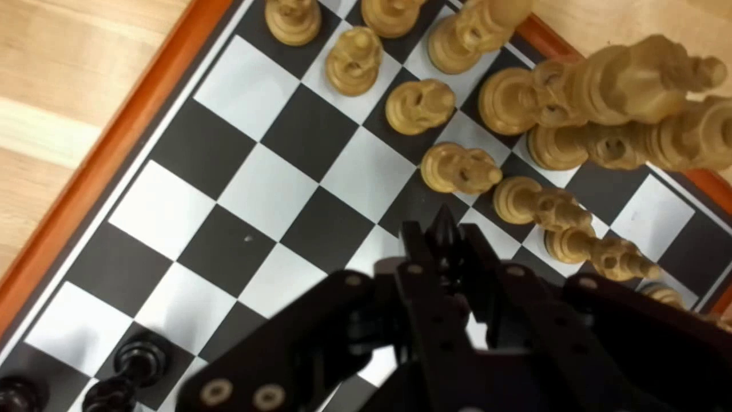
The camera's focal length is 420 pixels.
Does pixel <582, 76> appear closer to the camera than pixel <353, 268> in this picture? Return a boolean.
True
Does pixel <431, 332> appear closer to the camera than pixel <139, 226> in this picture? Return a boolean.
True
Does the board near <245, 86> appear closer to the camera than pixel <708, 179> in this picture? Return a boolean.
True
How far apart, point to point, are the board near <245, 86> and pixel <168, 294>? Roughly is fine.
Approximately 12 cm
